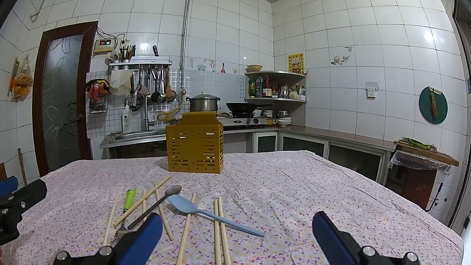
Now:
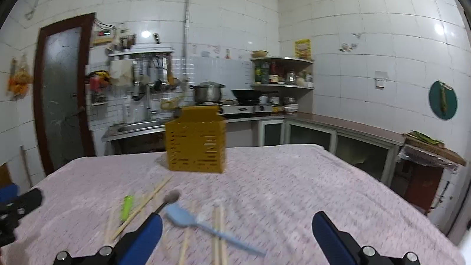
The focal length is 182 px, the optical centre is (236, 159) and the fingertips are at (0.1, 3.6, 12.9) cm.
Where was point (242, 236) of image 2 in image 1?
[241, 221]
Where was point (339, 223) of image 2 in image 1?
[332, 210]
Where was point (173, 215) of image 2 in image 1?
[175, 205]
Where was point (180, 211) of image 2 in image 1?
[181, 201]
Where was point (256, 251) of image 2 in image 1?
[255, 233]
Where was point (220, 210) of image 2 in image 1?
[219, 201]
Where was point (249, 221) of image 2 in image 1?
[247, 210]
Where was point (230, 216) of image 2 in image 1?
[229, 206]
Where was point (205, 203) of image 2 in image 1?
[204, 196]
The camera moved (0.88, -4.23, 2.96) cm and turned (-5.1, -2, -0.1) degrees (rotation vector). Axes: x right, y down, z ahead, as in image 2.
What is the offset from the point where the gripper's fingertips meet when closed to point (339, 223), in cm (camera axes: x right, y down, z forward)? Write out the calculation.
Match in image 1: (332, 210)
Lens distortion: too large to triangulate
Depth ≈ 26.7 cm
Right of the camera ≈ 18.2 cm
Down from the camera ≈ 11.3 cm
From the fingertips = (right, down, depth) - fingertips = (18.2, 11.3, 26.7) - (0.1, 3.6, 12.9) = (18.1, 7.7, 13.8) cm
Between the fingers? no
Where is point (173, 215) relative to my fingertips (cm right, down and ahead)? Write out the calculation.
Match in image 1: (175, 205)
Lens distortion: too large to triangulate
Depth ≈ 27.9 cm
Right of the camera ≈ -10.4 cm
Down from the camera ≈ 9.3 cm
From the fingertips = (right, down, depth) - fingertips = (-10.4, 9.3, 27.9) - (0.1, 3.6, 12.9) = (-10.5, 5.7, 15.0) cm
Between the fingers? no
